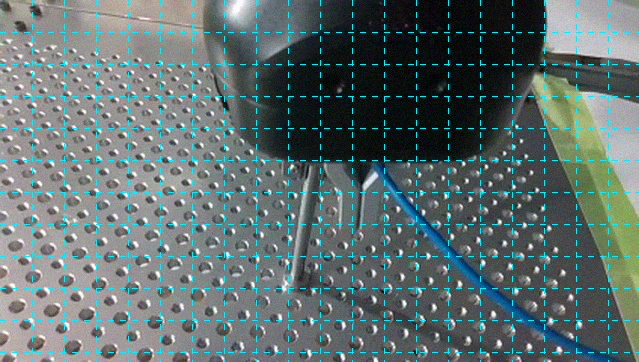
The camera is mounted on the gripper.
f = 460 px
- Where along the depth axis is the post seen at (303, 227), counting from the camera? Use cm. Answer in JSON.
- {"estimate_cm": 25.4}
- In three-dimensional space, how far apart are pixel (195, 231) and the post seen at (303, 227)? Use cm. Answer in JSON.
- {"estimate_cm": 10.0}
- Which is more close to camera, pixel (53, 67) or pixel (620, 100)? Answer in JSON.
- {"estimate": "pixel (53, 67)"}
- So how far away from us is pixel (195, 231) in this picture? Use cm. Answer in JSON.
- {"estimate_cm": 31.7}
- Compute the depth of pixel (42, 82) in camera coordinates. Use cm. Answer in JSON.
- {"estimate_cm": 39.3}
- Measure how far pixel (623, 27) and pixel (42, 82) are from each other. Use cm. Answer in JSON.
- {"estimate_cm": 67.5}
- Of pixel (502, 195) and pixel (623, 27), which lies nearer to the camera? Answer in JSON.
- {"estimate": "pixel (502, 195)"}
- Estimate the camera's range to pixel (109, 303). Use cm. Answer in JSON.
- {"estimate_cm": 28.0}
